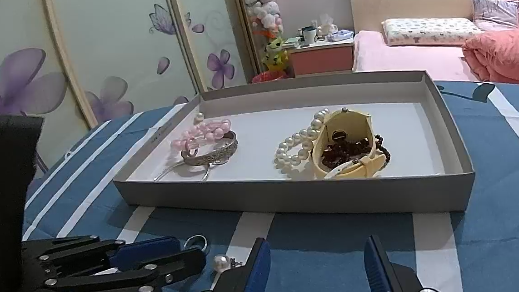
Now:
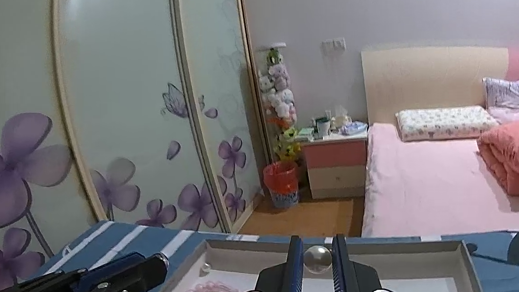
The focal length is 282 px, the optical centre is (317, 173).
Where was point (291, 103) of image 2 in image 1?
[277, 14]
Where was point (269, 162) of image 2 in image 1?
[257, 72]
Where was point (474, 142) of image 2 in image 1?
[459, 49]
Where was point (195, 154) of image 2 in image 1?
[185, 68]
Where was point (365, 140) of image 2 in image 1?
[351, 45]
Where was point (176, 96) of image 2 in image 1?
[163, 15]
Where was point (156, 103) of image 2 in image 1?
[143, 23]
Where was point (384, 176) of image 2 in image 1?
hidden
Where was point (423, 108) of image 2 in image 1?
[409, 17]
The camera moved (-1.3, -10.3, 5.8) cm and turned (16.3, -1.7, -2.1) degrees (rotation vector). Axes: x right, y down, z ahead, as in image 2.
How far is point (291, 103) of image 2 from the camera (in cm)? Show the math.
Same point in image 1: (277, 14)
Lens distortion: too large to triangulate
Depth ≈ 212.5 cm
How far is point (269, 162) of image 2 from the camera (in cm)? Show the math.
Same point in image 1: (257, 72)
Lens distortion: too large to triangulate
Depth ≈ 241.1 cm
